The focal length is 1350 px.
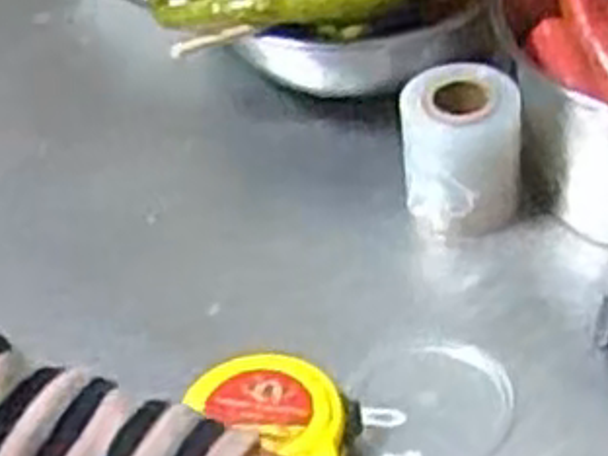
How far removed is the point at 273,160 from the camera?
70.0 cm

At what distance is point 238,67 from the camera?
2.394ft

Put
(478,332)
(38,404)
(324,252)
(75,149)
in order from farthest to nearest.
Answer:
(75,149), (324,252), (478,332), (38,404)

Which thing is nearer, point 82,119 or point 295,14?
point 295,14

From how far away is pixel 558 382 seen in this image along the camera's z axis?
57.2cm

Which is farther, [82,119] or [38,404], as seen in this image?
[82,119]

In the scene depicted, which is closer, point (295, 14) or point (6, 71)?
point (295, 14)

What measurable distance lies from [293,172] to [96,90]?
0.147 metres

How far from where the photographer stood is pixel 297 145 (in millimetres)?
698

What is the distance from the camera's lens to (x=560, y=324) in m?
0.593

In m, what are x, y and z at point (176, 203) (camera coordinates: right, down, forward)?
(-0.066, -0.012, 0.710)

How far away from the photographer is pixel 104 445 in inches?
9.79

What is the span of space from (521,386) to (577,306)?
51 millimetres

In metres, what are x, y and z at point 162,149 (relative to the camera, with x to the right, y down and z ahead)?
(-0.075, -0.042, 0.732)

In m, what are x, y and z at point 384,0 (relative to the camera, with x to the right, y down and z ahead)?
(0.040, -0.110, 0.665)

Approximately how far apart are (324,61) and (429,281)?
0.135 m

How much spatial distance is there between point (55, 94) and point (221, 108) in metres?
0.105

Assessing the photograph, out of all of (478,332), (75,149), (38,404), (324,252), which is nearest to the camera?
(38,404)

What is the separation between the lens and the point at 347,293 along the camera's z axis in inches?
24.40

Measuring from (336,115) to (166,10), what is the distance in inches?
3.87

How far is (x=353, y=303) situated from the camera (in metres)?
0.615

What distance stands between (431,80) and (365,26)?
0.069 meters

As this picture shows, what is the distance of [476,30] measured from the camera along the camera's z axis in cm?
67.1
